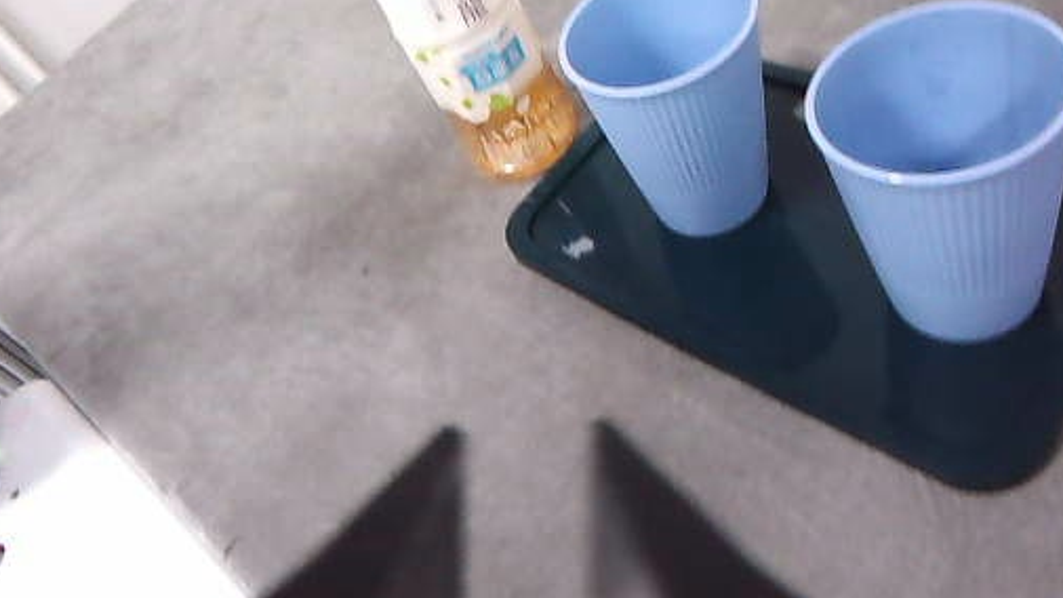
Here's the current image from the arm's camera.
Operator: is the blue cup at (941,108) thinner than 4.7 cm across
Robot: No
